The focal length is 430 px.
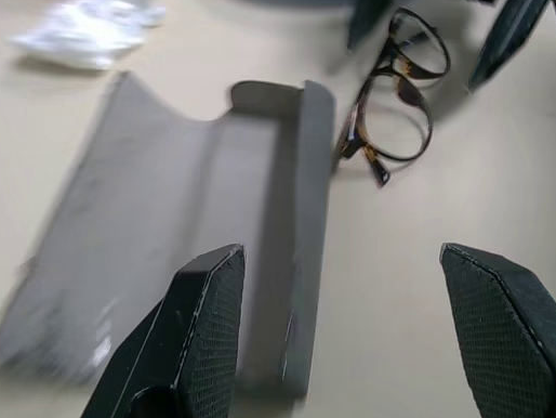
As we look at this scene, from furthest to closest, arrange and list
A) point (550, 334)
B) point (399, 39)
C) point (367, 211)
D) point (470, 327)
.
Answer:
point (399, 39) → point (367, 211) → point (470, 327) → point (550, 334)

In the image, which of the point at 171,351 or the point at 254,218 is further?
the point at 254,218

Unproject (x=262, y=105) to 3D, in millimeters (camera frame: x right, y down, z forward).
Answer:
(-9, -61, 257)

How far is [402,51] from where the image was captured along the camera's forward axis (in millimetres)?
277

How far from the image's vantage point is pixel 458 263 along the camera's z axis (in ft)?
0.305

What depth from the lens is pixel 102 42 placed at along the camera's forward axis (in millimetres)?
308

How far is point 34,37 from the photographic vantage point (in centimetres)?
30.7

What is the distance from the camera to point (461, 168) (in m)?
0.222

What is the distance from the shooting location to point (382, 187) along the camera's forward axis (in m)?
0.220

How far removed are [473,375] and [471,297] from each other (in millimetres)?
16

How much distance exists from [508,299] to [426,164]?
167 mm

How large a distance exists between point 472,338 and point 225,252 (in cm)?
5.5

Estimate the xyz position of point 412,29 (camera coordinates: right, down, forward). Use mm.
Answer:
(91, -122, 287)

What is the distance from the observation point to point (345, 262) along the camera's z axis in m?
0.197

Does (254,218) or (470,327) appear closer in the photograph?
(470,327)

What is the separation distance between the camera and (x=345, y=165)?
0.231 metres

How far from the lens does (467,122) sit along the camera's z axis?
23.8 centimetres

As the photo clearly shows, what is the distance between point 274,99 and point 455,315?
186 mm

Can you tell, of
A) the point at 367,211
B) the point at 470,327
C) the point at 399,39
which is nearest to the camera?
the point at 470,327

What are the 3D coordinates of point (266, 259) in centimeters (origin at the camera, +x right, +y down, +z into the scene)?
(-0.5, 2.4, 20.4)

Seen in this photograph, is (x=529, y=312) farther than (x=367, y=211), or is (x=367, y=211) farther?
(x=367, y=211)

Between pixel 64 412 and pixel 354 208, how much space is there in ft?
0.509

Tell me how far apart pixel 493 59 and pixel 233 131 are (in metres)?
0.144
